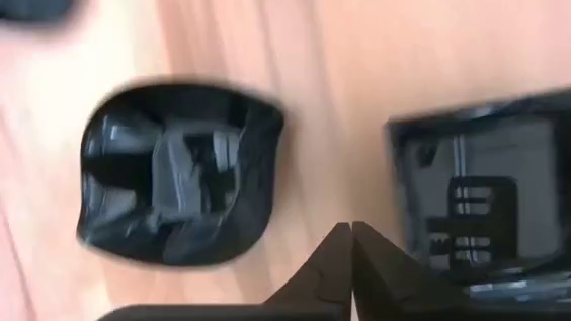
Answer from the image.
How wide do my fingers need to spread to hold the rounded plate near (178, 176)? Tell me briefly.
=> I'd estimate 84 mm.
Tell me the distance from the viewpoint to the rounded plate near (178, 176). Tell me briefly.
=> 141 mm from the camera.
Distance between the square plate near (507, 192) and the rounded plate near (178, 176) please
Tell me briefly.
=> My estimate is 125 mm.
